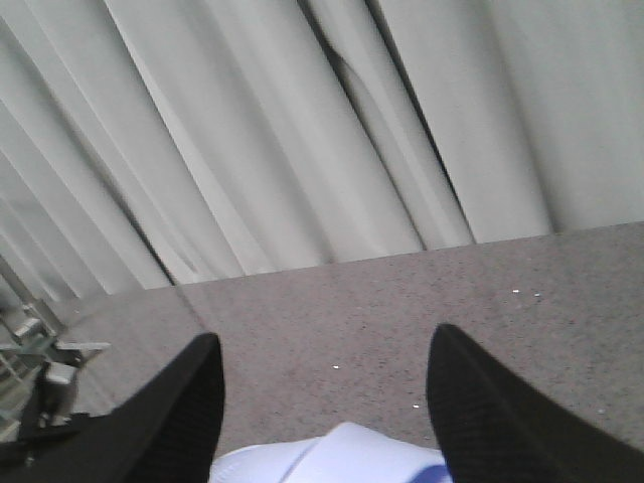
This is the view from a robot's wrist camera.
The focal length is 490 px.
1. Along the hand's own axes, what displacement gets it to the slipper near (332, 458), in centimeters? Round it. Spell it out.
Right one centimetre, down eighteen centimetres, forward fifteen centimetres.
